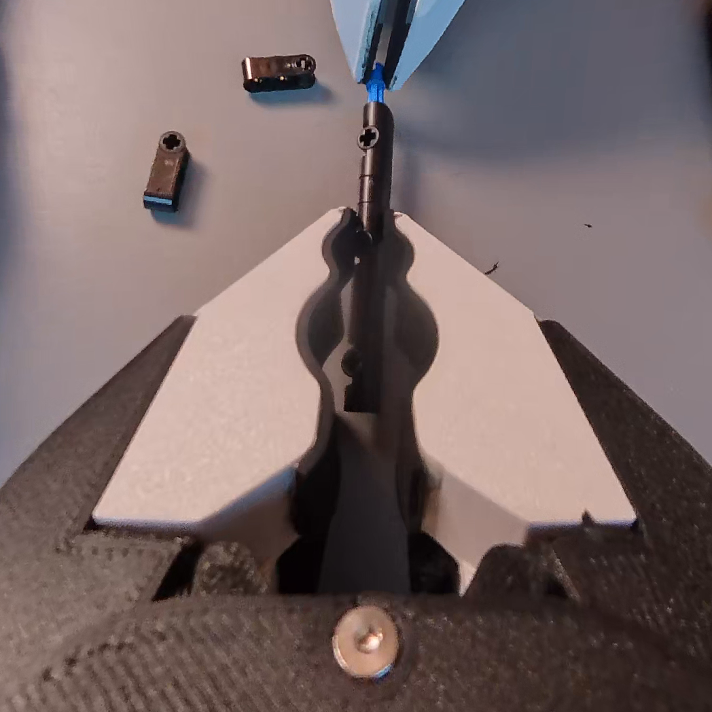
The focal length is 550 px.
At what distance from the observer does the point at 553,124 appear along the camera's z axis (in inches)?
6.96

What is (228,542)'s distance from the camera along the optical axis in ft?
0.228

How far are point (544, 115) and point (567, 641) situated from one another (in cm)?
17.0

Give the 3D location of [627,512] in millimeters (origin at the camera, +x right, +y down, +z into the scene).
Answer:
(33, 18, 69)

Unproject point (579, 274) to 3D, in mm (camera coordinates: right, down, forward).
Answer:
(70, -27, 168)

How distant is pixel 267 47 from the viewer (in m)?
0.167

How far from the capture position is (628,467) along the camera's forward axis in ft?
0.240

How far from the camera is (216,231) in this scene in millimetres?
155

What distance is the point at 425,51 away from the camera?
5.84 inches

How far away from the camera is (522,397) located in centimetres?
8.2

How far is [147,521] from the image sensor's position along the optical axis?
69 mm

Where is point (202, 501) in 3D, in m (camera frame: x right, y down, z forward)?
(-0.018, 0.017, 0.070)

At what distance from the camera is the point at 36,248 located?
0.148 metres
